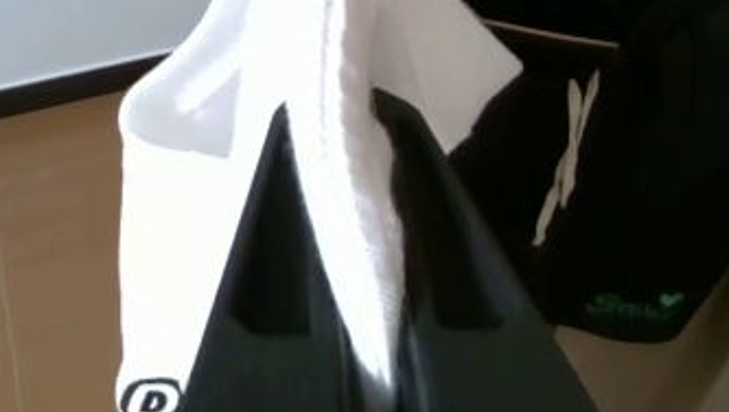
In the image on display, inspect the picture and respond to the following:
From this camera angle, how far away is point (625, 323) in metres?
0.806

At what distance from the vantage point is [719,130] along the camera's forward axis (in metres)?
0.586

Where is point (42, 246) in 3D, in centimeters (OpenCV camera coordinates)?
(-73.1, 9.3, 153.9)

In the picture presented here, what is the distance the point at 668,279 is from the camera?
741 millimetres

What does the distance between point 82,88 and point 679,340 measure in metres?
1.618

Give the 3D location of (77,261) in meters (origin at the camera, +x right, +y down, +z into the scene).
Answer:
(-0.640, 0.125, 1.524)

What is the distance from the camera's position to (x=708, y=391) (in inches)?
32.57

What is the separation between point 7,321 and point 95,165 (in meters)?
0.483

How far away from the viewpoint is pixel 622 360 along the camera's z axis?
0.953 metres

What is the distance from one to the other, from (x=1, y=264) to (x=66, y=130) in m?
0.461

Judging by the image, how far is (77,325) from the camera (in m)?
1.414

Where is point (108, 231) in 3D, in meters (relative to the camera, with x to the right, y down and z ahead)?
(-0.597, 0.059, 1.595)

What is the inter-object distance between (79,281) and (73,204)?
241mm

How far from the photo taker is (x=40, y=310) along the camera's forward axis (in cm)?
142.7

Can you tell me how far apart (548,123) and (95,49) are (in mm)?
1570

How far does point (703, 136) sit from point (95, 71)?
5.499ft

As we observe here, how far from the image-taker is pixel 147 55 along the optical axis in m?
1.915

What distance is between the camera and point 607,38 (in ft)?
1.896
